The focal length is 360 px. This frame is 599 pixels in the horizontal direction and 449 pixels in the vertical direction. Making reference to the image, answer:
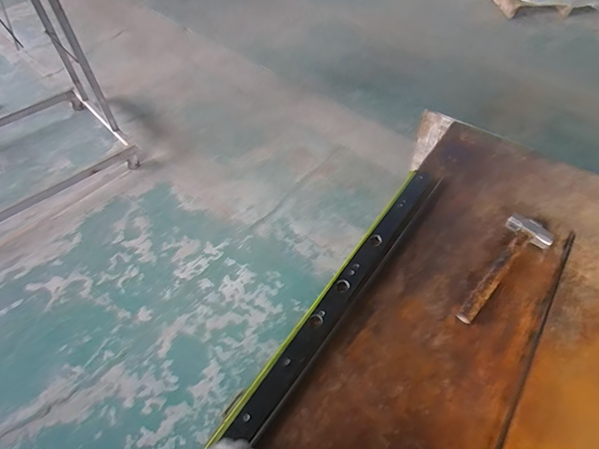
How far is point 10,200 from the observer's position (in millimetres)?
1942

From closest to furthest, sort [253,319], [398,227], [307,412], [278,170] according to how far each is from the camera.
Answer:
[307,412] → [398,227] → [253,319] → [278,170]

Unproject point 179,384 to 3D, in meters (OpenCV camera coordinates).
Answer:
(-0.462, 0.613, 1.370)

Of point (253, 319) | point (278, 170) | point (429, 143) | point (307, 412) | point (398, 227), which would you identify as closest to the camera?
point (307, 412)

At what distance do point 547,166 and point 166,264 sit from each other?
1499 millimetres

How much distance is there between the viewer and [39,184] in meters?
1.914

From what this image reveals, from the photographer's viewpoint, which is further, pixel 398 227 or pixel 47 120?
pixel 47 120

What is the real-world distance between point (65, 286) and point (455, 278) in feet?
5.310

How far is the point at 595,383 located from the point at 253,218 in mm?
1438

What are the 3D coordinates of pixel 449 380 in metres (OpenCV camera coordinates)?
(0.278, 0.290, 0.690)

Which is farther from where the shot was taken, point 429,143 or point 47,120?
point 47,120

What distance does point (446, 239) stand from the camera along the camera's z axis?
2.900 feet

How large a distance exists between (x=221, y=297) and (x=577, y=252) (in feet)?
4.100

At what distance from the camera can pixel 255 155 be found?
214.0cm

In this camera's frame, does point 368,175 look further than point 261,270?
Yes

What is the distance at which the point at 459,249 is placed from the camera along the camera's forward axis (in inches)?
34.19

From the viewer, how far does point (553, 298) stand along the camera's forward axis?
79.1cm

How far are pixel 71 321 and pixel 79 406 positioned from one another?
14.43 inches

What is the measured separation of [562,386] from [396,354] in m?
0.301

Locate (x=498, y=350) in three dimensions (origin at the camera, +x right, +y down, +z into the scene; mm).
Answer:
(389, 248, 731)

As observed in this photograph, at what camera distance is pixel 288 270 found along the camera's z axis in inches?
66.53

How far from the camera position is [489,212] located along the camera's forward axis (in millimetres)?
937

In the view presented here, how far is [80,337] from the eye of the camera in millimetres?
1473
